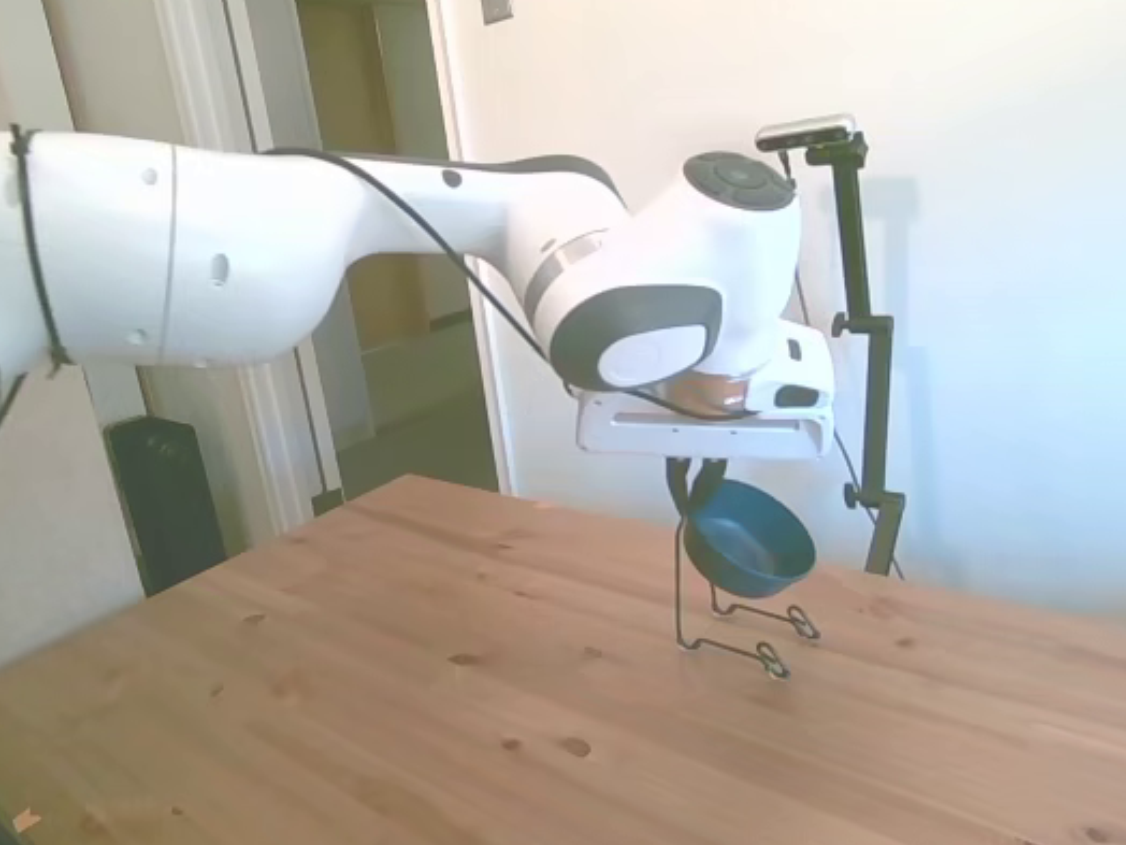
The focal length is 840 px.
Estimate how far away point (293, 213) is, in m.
0.407
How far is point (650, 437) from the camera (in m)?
0.655
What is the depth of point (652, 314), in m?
0.486
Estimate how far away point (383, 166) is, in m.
0.508
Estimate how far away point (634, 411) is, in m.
0.639
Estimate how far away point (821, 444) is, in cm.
63.9
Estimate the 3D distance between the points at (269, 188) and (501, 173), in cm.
19.2
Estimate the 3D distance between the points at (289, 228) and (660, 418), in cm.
33.7
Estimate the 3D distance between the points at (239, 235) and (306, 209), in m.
0.040
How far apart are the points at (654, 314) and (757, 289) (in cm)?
7.3
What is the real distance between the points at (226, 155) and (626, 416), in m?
0.348
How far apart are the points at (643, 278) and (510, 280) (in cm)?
10.6
